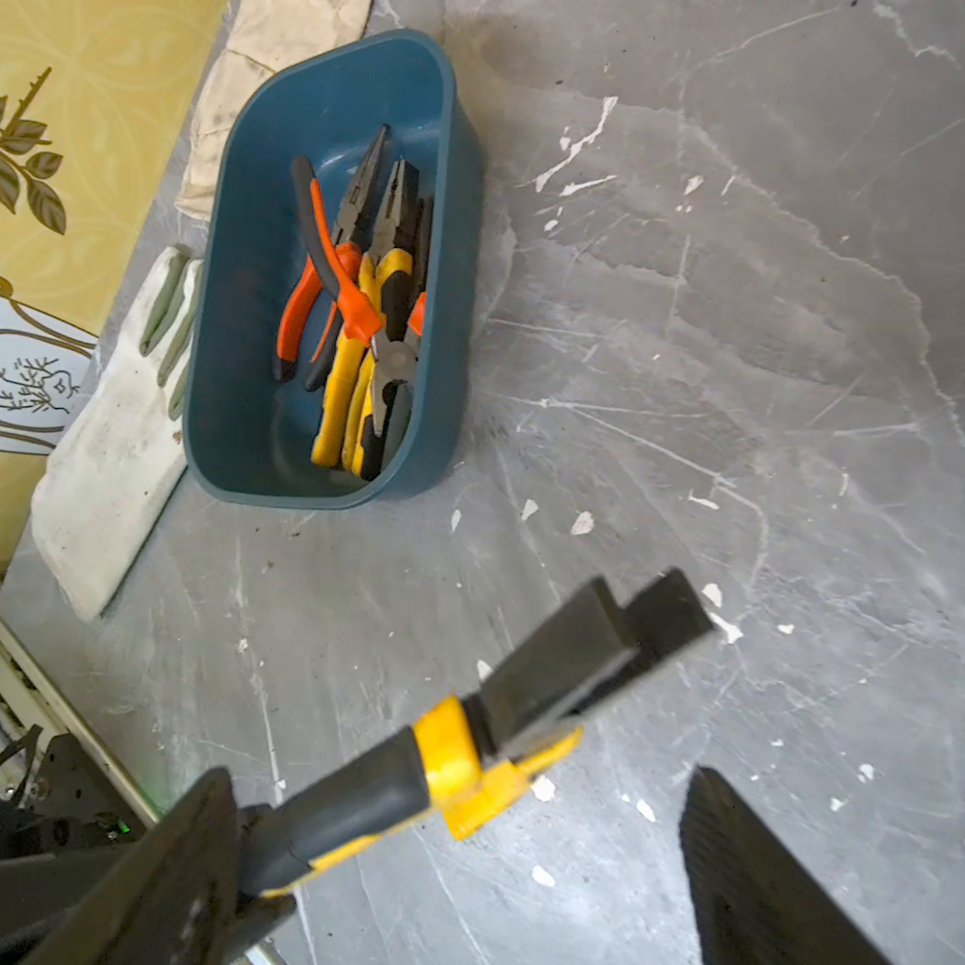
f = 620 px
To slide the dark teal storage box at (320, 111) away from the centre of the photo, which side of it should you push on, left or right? Right
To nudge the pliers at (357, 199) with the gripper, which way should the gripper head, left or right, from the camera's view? Left
